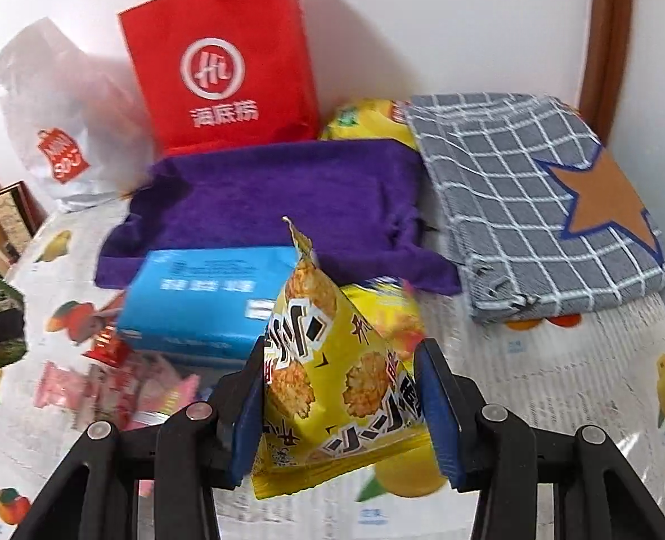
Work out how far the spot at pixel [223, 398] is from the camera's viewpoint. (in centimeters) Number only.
8.4
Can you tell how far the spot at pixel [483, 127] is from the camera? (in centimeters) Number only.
39.6
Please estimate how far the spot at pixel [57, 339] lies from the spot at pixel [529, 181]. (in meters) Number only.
0.567
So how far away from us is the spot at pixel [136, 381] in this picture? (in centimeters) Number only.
24.1
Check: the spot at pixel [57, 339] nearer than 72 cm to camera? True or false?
True
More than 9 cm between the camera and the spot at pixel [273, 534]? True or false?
True
